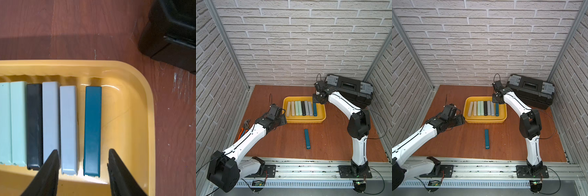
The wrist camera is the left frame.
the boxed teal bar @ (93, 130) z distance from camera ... 19.2 cm.
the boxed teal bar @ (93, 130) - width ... 2.7 cm.
